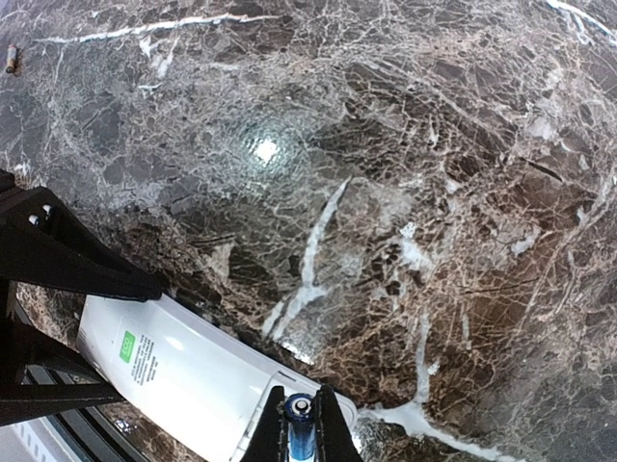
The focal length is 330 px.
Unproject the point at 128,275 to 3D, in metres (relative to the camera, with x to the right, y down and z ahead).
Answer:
(-0.071, 0.018, 0.125)

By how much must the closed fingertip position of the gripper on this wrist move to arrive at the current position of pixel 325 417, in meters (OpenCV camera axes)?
(0.006, -0.006, -0.020)

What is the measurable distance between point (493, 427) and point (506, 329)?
0.141ft

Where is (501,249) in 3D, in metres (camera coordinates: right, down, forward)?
(0.078, 0.007, 0.111)

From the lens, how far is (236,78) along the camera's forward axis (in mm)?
147

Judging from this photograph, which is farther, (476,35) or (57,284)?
(476,35)

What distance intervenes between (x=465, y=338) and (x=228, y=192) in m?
0.115

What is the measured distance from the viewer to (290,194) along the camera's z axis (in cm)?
13.4

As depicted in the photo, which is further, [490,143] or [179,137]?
[179,137]

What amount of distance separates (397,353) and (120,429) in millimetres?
160

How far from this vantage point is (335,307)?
0.412ft

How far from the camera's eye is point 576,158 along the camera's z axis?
4.12 inches

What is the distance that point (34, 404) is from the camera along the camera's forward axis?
98 mm

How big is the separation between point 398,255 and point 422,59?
0.286 ft

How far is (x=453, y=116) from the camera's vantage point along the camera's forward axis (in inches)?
4.74

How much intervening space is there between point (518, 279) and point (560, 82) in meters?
0.094

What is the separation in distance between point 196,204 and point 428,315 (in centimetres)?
11.0

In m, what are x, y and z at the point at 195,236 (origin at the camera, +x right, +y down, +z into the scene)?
(-0.047, 0.002, 0.144)

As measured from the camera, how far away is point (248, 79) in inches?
5.72

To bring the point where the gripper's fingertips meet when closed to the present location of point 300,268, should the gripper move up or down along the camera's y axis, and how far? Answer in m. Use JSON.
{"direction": "up", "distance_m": 0.038}

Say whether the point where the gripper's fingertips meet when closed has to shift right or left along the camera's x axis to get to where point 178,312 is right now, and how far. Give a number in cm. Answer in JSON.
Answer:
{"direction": "left", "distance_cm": 5.1}

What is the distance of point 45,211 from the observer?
0.374 feet

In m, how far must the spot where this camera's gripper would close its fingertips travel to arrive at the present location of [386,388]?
0.042

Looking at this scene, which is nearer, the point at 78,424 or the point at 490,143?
the point at 490,143

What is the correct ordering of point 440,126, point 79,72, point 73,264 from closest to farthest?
point 73,264, point 440,126, point 79,72

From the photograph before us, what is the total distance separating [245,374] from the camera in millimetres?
115

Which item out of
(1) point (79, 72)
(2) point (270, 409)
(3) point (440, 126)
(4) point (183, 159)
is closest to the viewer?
(2) point (270, 409)
